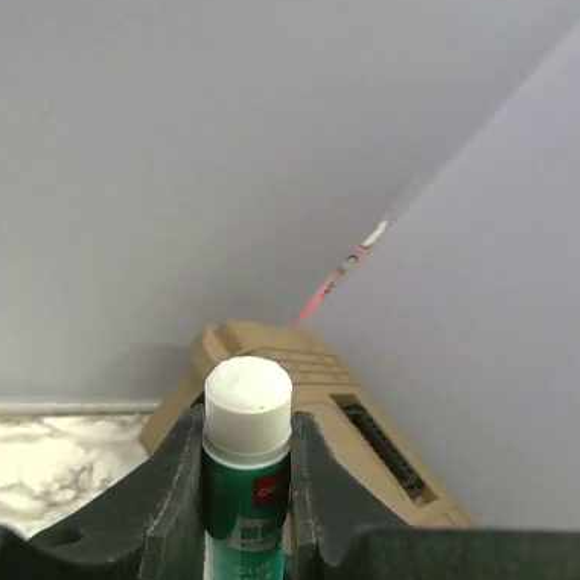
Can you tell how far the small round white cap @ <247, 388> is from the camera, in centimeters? 12.0 cm.
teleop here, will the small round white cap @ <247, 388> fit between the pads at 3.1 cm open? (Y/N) Y.
